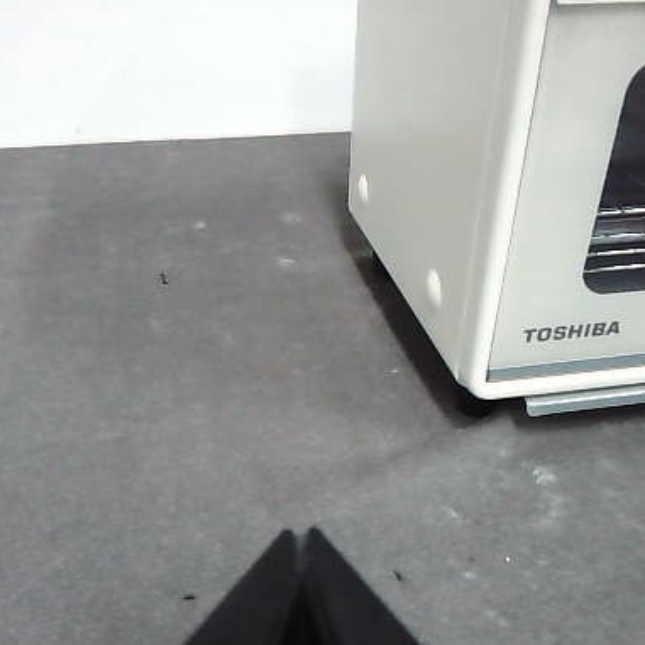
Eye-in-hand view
hand lateral shift for the cream TOSHIBA toaster oven:
10 centimeters to the right
camera range to the cream TOSHIBA toaster oven:
26 centimeters
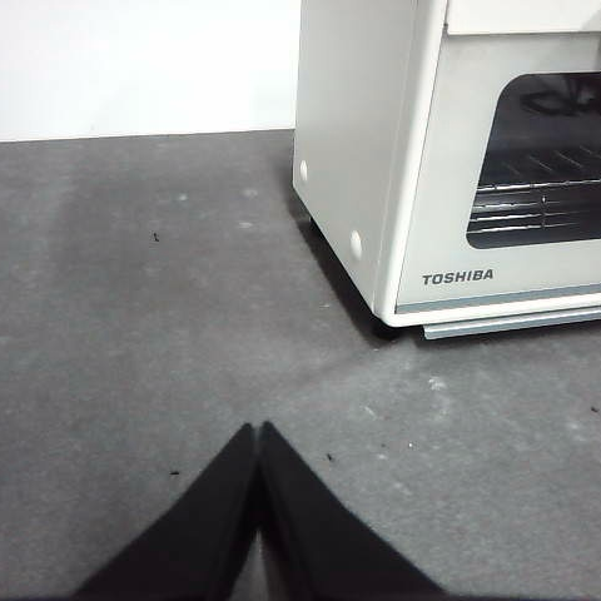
hand lateral shift for the cream TOSHIBA toaster oven:
10 centimeters to the right
camera range to the cream TOSHIBA toaster oven:
27 centimeters
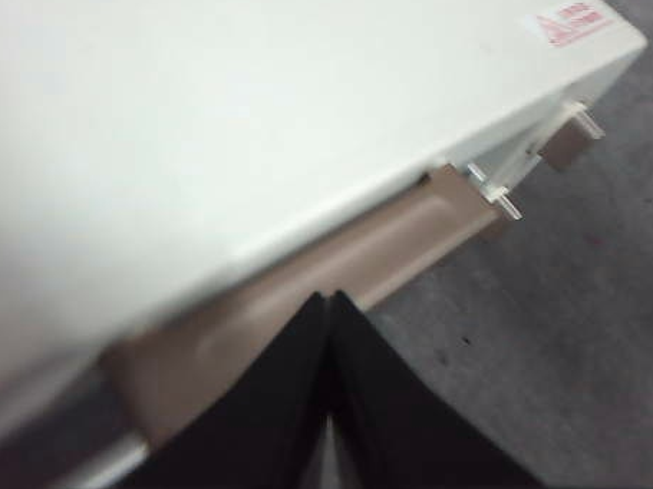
hand lateral shift for the tan handle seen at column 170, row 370:
4 centimeters to the left
camera range to the tan handle:
16 centimeters
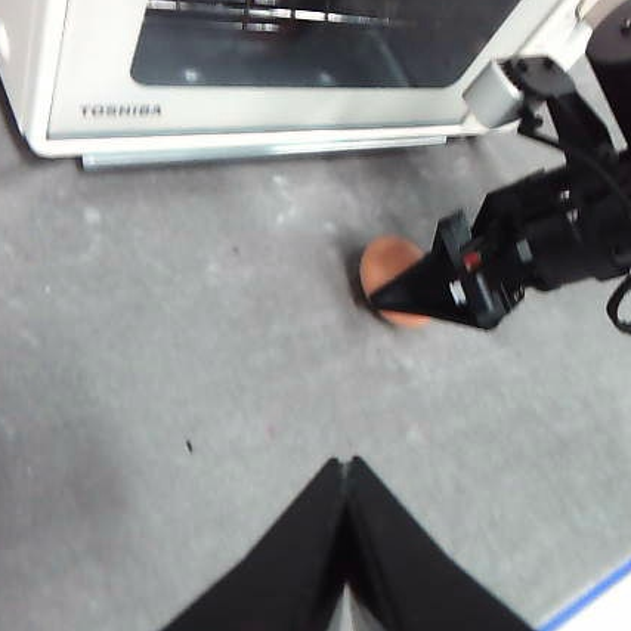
hand lateral shift for the cream TOSHIBA toaster oven:
10 centimeters to the left
camera range to the egg:
43 centimeters
